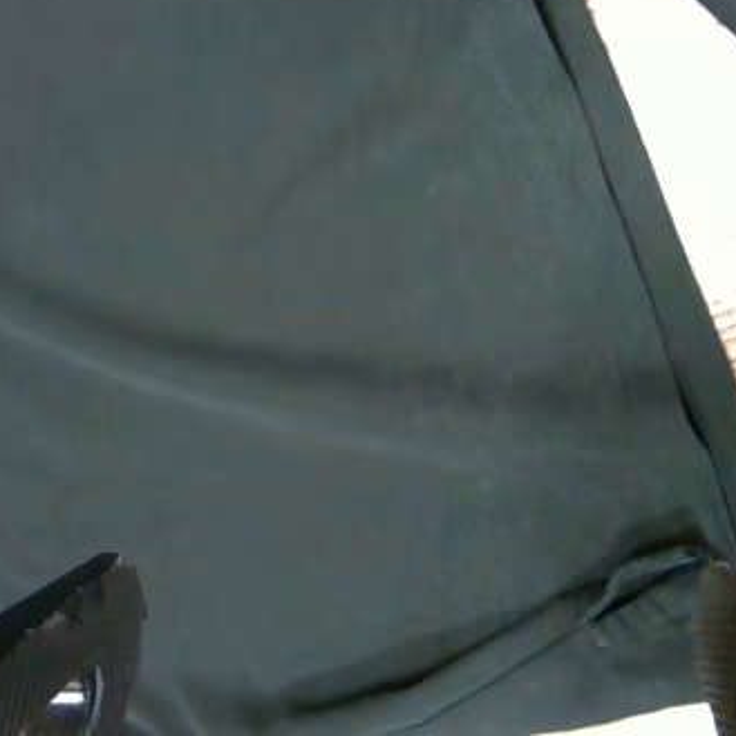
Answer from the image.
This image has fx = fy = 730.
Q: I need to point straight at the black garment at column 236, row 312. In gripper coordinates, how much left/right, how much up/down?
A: left by 7.0 centimetres / down by 3.8 centimetres
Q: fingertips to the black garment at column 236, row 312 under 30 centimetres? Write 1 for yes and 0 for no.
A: 1
